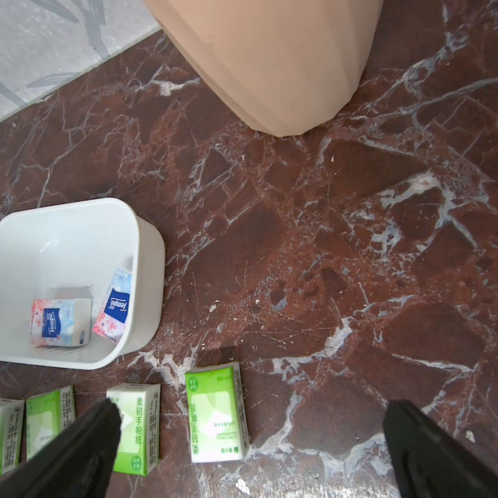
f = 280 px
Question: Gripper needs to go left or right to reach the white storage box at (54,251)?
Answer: I'm going with left.

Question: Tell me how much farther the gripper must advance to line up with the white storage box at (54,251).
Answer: Something like 0.295 m.

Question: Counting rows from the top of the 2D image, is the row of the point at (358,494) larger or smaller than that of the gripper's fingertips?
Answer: The row number is larger for the point at (358,494).

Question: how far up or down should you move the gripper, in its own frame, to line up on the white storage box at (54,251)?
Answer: It's 0.094 m down in the gripper's frame.

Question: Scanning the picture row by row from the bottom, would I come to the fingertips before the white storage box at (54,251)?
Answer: Yes.

